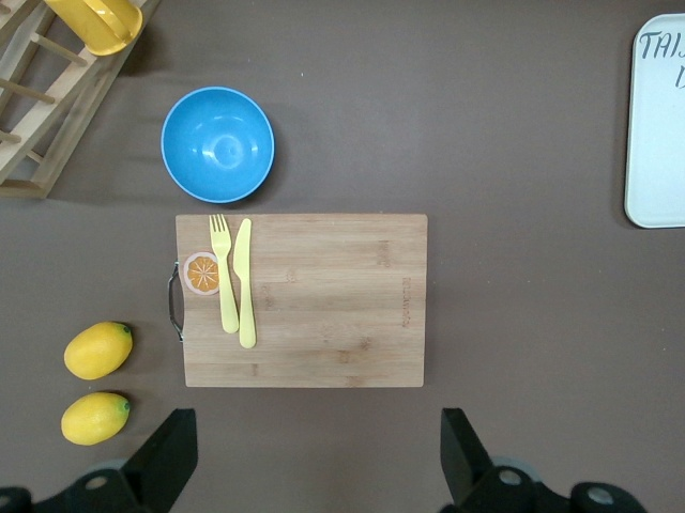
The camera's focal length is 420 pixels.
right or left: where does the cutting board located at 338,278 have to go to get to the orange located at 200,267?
Left.

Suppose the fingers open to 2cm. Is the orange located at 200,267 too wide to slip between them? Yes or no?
Yes.

